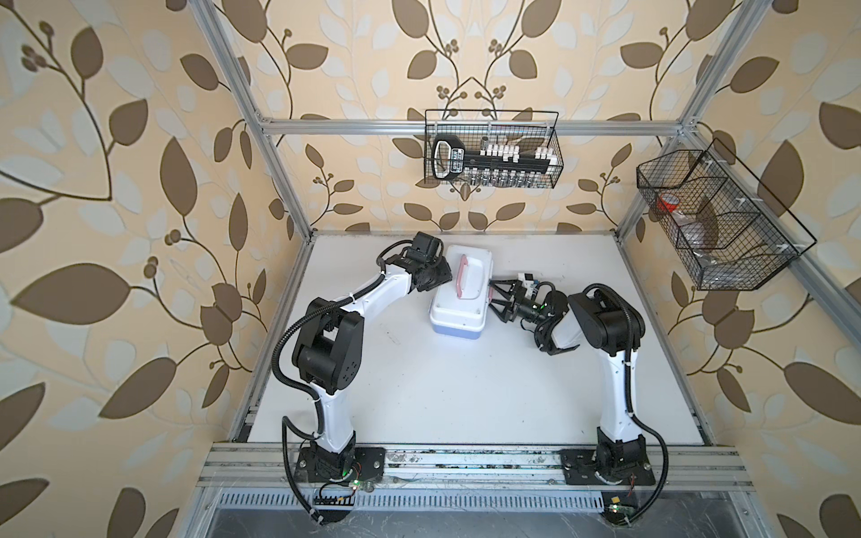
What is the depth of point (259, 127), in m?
0.928
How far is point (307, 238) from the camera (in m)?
1.258
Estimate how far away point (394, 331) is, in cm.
98.0
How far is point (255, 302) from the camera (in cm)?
95.6
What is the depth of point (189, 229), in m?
0.707
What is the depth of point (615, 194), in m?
1.120
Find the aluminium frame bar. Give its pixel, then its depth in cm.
(415, 128), 91.4 cm
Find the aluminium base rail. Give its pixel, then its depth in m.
(224, 466), 0.765 m
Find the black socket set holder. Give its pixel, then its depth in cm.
(490, 164), 85.1 cm
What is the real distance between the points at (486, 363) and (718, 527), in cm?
58.2
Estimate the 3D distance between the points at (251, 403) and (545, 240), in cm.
105.9
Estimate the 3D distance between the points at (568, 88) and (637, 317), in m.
0.618
